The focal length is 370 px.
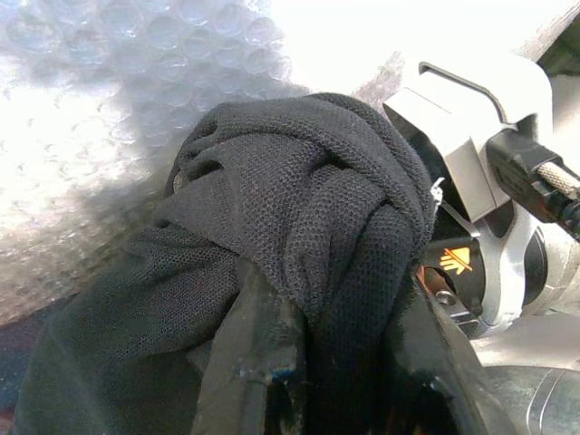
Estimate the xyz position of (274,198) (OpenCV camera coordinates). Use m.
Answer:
(-0.004, -0.003, 0.068)

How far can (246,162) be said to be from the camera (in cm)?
7.8

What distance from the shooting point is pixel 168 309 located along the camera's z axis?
0.338 ft

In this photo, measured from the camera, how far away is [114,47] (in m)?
0.092

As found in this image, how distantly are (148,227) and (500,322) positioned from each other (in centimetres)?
12.1

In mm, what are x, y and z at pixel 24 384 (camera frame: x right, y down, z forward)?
(-100, 62, 136)

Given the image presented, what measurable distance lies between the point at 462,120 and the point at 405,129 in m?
0.019

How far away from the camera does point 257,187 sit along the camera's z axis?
0.235ft

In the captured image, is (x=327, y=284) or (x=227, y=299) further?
(x=227, y=299)

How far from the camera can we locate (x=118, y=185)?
5.20 inches

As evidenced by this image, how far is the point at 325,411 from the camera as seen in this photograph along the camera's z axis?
66 mm

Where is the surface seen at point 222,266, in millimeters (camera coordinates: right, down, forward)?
(-18, 12, 92)

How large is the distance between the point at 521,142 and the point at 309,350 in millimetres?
66

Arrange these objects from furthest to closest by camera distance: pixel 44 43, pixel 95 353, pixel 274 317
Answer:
1. pixel 95 353
2. pixel 44 43
3. pixel 274 317

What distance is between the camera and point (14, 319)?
0.176 meters

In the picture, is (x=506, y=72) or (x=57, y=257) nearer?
(x=506, y=72)

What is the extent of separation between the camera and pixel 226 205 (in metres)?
0.085

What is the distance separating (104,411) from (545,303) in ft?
0.545

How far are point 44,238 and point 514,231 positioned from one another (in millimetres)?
162

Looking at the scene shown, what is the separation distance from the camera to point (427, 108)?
0.325ft

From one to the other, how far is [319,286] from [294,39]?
86 mm

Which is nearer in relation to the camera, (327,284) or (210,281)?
(327,284)

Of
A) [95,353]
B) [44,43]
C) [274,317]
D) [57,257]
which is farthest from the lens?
[57,257]
